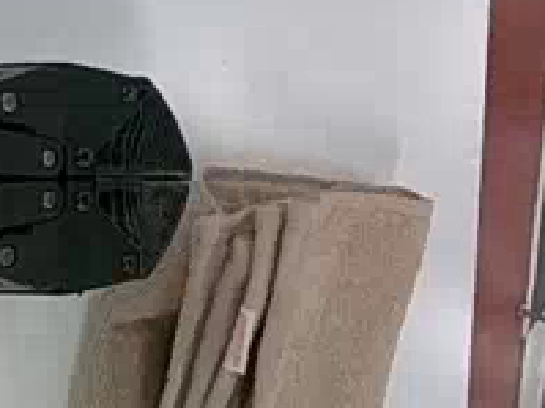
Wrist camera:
Which sits further from the lens, pixel (529,379) or pixel (491,176)?
Answer: Pixel (529,379)
From the camera, how far is pixel (436,146)?
Answer: 1.5 feet
Tell me how far into the scene pixel (330,4) sits, measured from the camera.
Answer: 1.1 feet
does pixel (393,23) sit closer to the lens than pixel (497,206) does
Yes or no?
Answer: Yes
Where along the depth axis is pixel (497,204), counting from the camera?
Answer: 9.3 feet
